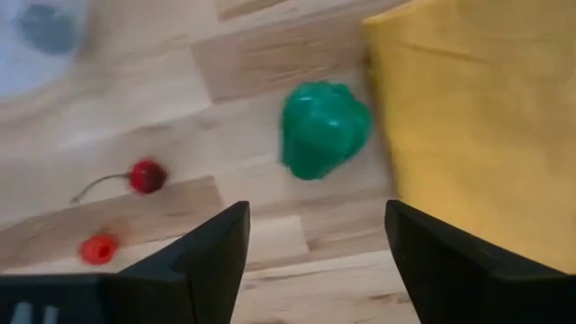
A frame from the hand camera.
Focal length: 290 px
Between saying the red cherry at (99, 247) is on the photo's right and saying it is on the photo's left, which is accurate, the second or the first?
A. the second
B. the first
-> A.
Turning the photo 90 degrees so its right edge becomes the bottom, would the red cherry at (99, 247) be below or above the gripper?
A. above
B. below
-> A.
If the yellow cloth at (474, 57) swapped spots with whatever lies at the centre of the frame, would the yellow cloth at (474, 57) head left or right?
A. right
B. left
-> B.
